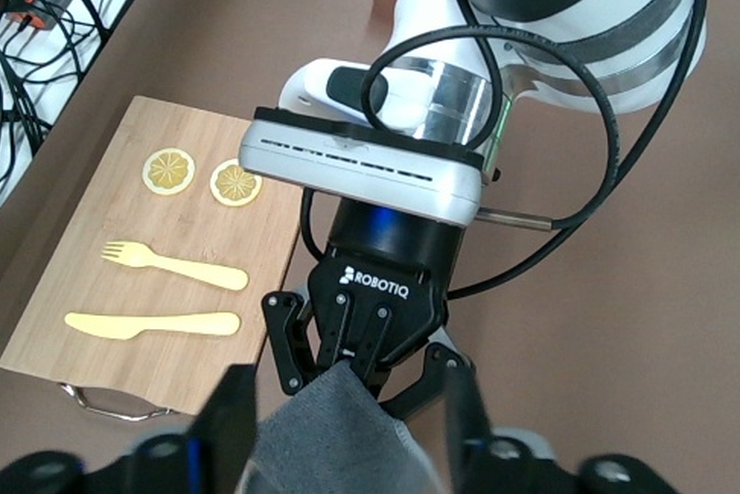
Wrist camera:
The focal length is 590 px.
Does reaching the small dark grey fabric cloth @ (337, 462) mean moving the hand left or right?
Confirmed: left.

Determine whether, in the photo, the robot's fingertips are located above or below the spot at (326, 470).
The robot's fingertips appear above the spot at (326, 470) in the photo.

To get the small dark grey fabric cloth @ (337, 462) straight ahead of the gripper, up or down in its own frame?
You'd move down.

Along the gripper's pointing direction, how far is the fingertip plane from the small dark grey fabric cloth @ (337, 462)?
Around 89 millimetres forward.

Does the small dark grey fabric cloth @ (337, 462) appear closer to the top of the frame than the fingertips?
No.

